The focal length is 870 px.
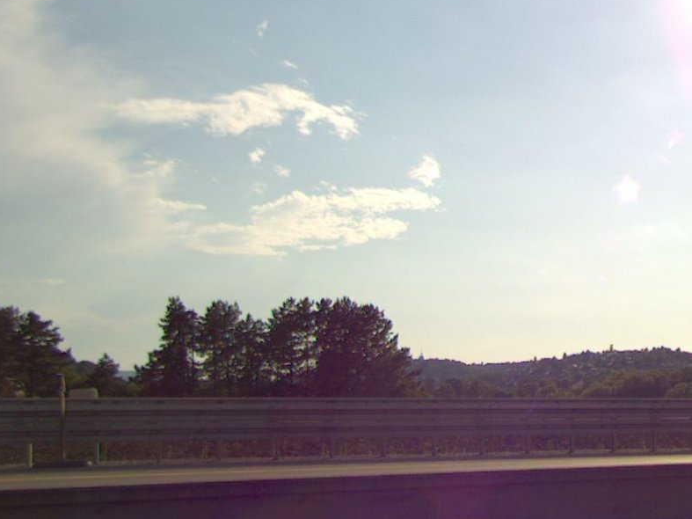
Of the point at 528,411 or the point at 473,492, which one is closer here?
the point at 473,492

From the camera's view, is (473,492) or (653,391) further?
(653,391)

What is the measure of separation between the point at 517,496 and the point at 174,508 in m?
2.93

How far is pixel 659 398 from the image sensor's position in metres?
17.9

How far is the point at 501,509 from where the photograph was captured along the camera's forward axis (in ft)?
25.3

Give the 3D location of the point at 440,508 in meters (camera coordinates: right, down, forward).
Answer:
(0.82, 2.12, 7.60)

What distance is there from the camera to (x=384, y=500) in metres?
7.52

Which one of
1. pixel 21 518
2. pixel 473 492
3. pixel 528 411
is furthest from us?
pixel 528 411

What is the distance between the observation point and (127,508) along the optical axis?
281 inches

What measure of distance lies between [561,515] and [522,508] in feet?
1.23

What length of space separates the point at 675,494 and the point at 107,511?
518 cm

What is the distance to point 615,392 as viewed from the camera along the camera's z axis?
701 inches

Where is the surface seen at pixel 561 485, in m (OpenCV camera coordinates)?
(2.00, 2.05, 7.90)

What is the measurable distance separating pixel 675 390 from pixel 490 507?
38.9ft

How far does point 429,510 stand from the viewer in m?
7.57

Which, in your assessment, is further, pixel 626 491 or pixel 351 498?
pixel 626 491

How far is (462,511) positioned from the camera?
760cm

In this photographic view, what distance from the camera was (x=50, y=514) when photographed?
7.04m

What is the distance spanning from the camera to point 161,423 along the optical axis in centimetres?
1622

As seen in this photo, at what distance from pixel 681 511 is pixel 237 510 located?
166 inches

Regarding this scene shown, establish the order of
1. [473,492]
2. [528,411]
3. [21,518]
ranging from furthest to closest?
[528,411] > [473,492] > [21,518]

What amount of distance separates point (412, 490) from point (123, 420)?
9.58 metres

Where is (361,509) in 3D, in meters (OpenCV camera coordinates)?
(0.13, 2.07, 7.48)
